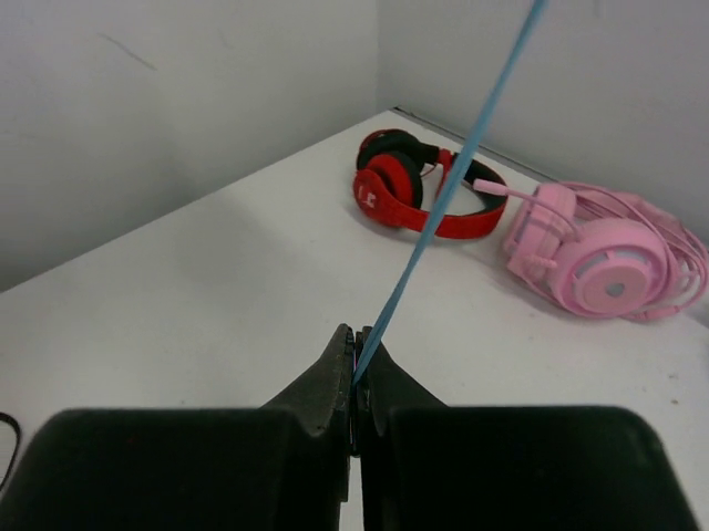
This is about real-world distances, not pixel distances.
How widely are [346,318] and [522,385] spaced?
7.08 inches

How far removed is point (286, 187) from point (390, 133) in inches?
6.63

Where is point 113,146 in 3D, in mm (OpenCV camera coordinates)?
(-339, -168, 594)

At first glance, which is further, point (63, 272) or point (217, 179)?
point (217, 179)

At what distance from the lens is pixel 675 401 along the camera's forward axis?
378mm

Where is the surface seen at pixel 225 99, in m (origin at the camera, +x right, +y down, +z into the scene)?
(-0.207, -0.261, 0.667)

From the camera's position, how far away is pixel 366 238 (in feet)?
1.761

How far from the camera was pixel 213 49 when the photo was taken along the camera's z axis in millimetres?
617

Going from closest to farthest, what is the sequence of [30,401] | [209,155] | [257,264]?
[30,401], [257,264], [209,155]

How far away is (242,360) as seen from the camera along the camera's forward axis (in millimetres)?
418

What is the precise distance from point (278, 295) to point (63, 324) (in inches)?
8.90

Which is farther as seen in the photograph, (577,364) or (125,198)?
(125,198)

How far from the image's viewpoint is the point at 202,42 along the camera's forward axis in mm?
602

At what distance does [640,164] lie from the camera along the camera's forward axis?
1.876 feet

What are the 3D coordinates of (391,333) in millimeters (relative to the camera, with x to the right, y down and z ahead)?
(32, 65, 437)

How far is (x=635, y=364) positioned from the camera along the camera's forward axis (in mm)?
405

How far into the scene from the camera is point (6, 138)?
509 millimetres

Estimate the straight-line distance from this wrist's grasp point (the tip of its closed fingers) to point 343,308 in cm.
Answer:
31.2

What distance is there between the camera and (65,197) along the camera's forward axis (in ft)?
1.920

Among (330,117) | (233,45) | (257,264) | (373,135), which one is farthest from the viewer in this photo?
(330,117)

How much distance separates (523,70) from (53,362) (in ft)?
2.269

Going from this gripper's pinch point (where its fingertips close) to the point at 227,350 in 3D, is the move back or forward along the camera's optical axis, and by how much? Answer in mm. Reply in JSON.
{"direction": "forward", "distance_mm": 277}

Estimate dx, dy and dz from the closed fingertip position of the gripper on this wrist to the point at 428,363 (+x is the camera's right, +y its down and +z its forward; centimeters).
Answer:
(6.6, 6.6, 26.2)

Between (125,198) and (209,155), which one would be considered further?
(209,155)

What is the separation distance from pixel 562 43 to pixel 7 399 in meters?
0.749

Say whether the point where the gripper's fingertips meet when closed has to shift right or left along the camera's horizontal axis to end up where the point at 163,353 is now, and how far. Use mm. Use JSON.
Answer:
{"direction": "left", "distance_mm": 191}

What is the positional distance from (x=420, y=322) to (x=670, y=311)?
24.0cm
